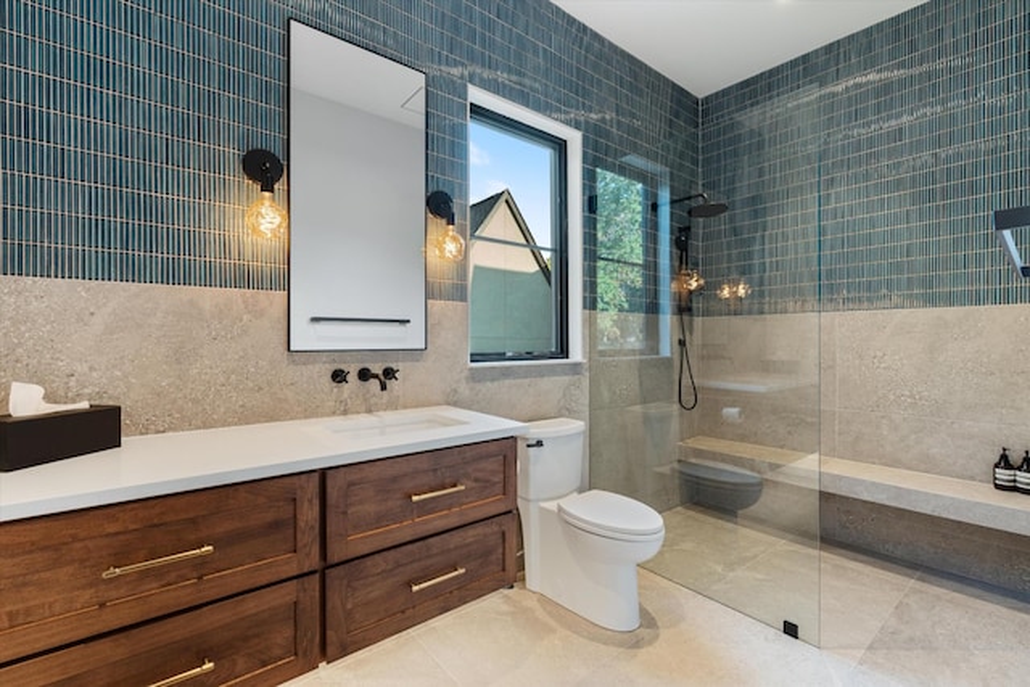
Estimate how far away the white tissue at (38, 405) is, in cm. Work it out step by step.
Edge pixels: (7, 403), (90, 403)
Physical size ≈ 22.1 cm
Apparent size = 90 - 7 = 83 px
Focal length ≈ 480 px
Depth = focal length × physical size / apparent size = 480 × 22.1 / 83 = 127.8 cm
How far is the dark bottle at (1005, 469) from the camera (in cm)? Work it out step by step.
Edge pixels: (1004, 447), (1004, 490)
Physical size ≈ 20.5 cm
Apparent size = 490 - 447 = 43 px
Depth = focal length × physical size / apparent size = 480 × 20.5 / 43 = 228.8 cm
